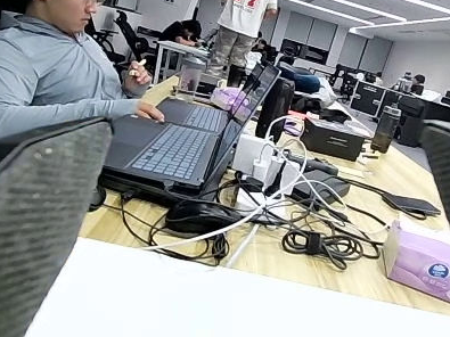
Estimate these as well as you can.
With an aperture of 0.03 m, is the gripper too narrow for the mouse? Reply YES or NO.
YES
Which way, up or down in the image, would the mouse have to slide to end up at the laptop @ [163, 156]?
up
